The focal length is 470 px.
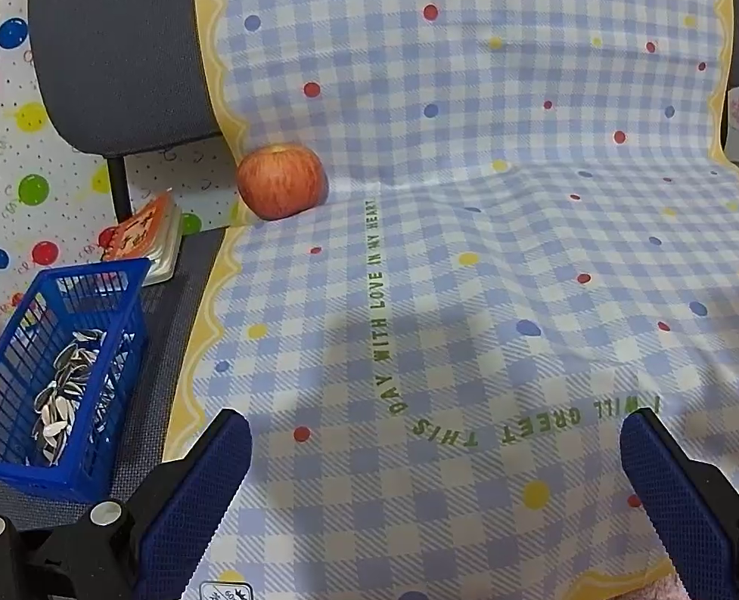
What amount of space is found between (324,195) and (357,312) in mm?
184

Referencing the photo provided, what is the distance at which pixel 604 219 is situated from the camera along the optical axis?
353 mm

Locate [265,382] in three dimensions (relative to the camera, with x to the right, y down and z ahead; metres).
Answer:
(-0.064, 0.051, 0.280)

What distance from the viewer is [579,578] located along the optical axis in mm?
211

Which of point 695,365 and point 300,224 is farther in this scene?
point 300,224

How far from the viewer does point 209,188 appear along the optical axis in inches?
22.84

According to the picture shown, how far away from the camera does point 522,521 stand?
0.639 ft

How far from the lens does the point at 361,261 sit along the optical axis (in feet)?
1.149

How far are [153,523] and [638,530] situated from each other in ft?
0.864

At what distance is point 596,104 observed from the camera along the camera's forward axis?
42.8 centimetres

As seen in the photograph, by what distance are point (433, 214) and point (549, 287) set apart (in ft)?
0.392

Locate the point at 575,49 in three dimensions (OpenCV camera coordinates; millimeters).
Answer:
(198, -251, 383)

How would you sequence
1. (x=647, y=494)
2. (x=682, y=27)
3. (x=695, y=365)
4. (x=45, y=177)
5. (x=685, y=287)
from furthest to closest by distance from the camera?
(x=45, y=177) > (x=682, y=27) > (x=685, y=287) > (x=695, y=365) > (x=647, y=494)

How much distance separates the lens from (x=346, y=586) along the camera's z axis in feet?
0.616

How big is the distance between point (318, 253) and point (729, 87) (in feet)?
1.727

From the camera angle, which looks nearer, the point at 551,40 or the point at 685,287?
the point at 685,287

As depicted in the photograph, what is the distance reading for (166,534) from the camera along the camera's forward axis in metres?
0.071

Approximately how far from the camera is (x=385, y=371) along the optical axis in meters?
0.270

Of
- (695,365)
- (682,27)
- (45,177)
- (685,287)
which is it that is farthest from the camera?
(45,177)

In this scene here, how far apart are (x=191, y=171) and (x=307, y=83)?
24.5 cm

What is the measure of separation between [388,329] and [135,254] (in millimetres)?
229

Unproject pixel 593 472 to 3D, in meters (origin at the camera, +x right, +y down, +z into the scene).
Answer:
(0.115, 0.093, 0.214)

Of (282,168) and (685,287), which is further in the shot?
(282,168)
